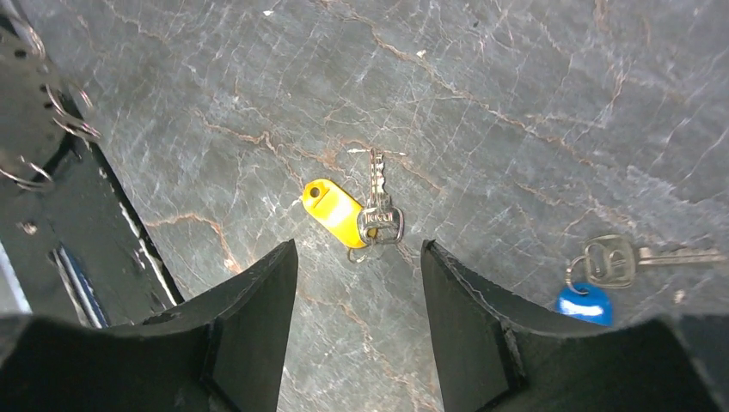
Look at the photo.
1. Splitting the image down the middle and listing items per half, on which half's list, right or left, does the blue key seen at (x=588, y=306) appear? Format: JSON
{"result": "right"}
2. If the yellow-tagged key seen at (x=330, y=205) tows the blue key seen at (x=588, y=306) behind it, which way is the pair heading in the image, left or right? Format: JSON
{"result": "left"}
